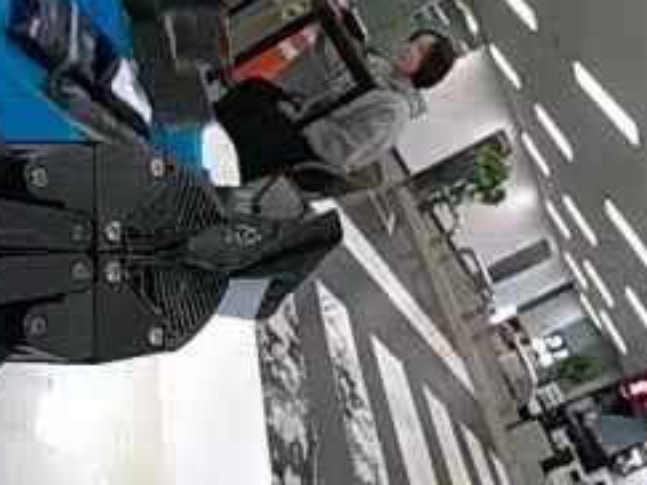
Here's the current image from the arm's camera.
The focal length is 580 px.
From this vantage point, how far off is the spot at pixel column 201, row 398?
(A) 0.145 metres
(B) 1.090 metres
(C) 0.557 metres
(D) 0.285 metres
C
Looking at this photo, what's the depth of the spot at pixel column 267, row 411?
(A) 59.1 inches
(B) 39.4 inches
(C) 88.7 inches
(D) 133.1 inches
C
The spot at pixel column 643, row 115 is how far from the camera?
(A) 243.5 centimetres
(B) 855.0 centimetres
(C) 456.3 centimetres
C
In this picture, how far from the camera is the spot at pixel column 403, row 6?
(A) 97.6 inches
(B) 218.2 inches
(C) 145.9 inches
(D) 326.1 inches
D
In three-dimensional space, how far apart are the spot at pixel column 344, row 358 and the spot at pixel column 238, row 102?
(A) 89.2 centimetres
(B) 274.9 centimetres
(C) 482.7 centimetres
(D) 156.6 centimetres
D
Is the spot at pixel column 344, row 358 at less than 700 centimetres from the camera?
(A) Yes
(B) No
A
